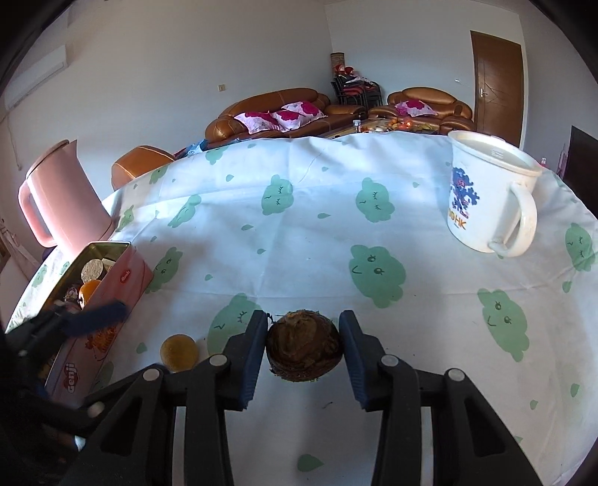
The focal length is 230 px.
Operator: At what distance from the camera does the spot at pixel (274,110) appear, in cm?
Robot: 241.2 cm.
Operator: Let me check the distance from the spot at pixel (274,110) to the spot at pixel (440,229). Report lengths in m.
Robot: 2.890 m.
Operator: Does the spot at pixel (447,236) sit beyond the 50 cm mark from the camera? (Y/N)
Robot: N.
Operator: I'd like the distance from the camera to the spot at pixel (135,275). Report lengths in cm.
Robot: 19.4 cm.
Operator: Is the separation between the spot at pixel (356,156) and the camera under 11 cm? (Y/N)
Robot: N.
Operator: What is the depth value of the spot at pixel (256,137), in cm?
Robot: 181.4 cm.
